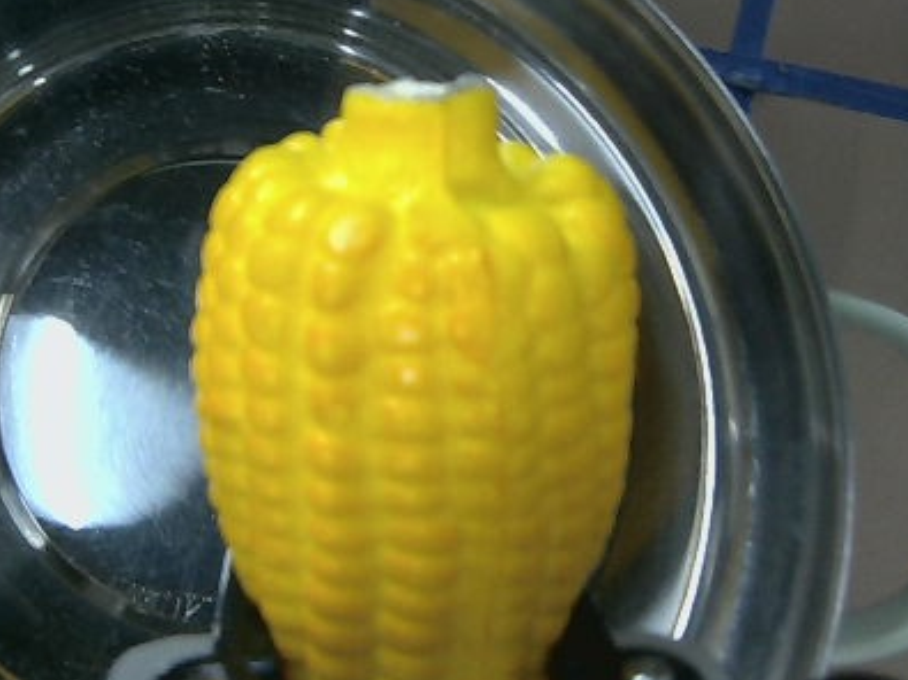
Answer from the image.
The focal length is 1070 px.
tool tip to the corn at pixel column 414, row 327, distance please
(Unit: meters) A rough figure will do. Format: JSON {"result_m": 0.06}
